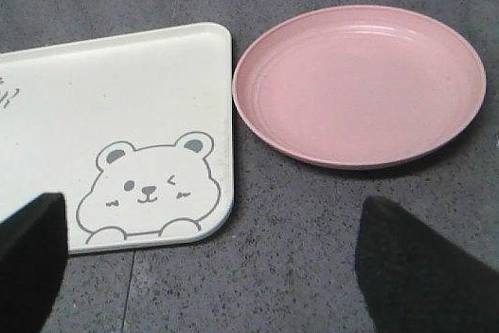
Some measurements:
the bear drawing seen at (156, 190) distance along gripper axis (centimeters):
22.9
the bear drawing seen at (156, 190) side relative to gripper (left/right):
left
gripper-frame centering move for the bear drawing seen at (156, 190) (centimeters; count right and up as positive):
[-4.5, -12.4]
